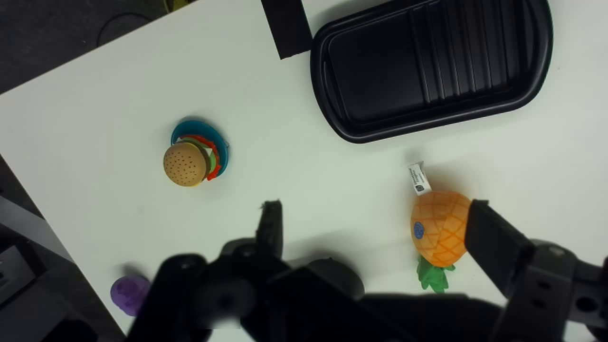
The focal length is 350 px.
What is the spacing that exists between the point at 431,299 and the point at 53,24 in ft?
6.42

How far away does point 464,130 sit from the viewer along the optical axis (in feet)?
1.46

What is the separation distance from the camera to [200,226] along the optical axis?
2.098 feet

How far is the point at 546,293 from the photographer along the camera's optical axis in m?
0.09

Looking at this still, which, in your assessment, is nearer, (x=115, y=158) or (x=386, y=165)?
(x=386, y=165)

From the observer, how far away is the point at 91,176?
65.7cm

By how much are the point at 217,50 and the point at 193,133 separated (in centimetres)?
13.3

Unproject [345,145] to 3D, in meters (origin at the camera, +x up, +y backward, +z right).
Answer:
(0.038, -0.496, 0.057)

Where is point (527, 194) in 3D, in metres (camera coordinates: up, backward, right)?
(-0.029, -0.458, 0.293)

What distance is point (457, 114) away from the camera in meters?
0.41

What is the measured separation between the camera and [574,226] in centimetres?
46.2

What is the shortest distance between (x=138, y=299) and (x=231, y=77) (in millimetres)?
503

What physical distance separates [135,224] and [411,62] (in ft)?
1.91

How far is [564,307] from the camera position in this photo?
3.31 inches

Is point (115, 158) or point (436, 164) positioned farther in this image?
point (115, 158)

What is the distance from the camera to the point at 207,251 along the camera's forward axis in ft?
2.17

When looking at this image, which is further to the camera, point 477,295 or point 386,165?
point 477,295

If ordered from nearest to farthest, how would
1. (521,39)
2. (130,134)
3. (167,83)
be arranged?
(521,39) → (167,83) → (130,134)

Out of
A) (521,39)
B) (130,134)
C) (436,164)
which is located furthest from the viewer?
(130,134)

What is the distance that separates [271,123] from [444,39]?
25.2 centimetres

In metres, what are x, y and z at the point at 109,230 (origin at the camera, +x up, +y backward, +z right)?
(-0.119, -0.712, -0.400)

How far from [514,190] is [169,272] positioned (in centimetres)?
47.7

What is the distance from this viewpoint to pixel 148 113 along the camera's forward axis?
56.3 cm
